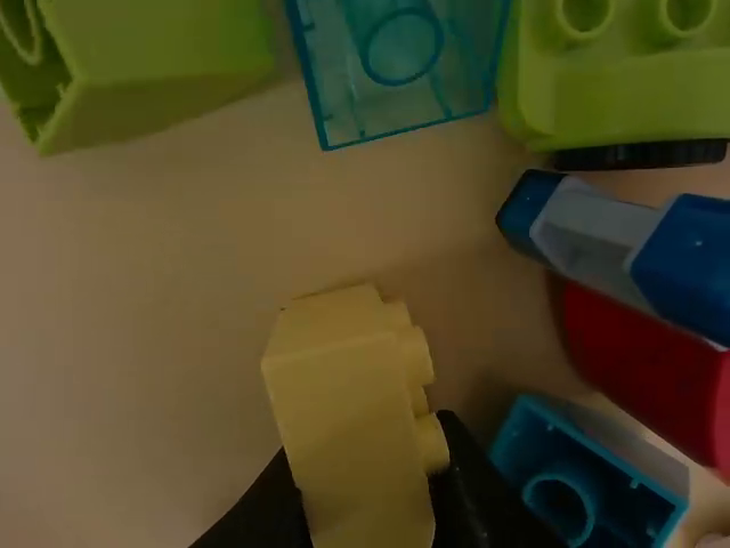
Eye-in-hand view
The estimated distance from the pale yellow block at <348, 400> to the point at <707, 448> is 0.055 meters.
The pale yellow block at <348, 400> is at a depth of 0.064 meters.
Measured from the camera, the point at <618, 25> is 0.069 meters away.
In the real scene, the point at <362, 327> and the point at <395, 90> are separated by 0.042 meters, point to point.
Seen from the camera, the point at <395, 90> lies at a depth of 0.079 meters.
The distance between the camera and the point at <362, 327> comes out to 0.069 meters.
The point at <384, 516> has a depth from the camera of 0.070 meters.
